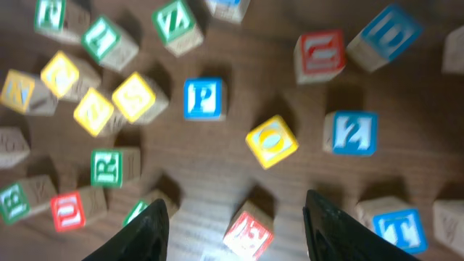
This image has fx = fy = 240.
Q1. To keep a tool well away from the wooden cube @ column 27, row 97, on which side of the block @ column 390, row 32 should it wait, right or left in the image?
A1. Right.

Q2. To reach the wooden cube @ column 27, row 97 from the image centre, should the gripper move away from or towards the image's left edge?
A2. Towards.

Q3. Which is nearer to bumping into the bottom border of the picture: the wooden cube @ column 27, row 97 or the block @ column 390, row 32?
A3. The wooden cube.

